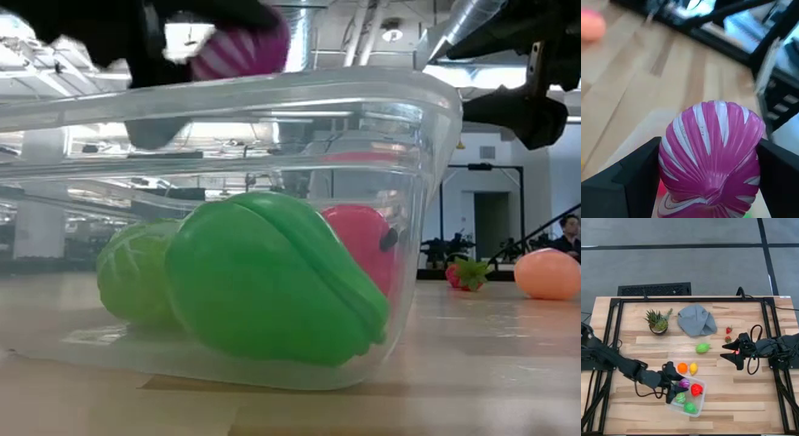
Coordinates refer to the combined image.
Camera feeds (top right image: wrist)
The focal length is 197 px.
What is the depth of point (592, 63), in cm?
31.2
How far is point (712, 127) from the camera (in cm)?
7.5
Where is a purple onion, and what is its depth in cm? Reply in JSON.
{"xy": [712, 151], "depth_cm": 7.2}
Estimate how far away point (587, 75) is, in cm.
29.1
